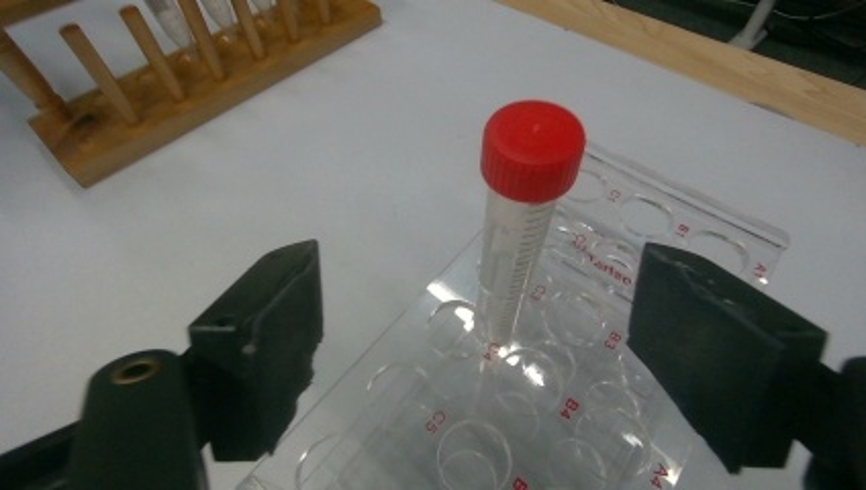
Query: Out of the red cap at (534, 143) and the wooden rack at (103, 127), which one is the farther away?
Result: The wooden rack
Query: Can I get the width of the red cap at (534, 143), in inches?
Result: Approximately 0.8 in
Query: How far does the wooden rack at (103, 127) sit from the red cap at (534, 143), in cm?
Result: Approximately 28.9 cm
